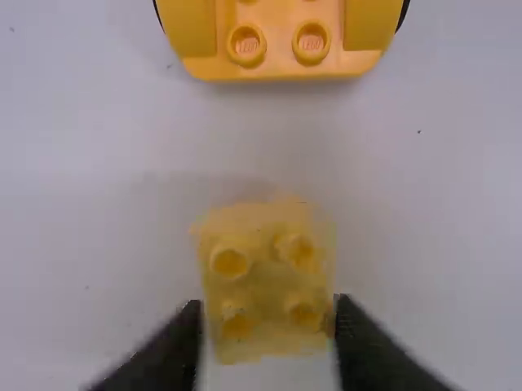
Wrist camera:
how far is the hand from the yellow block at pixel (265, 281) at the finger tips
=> 1.9 cm.
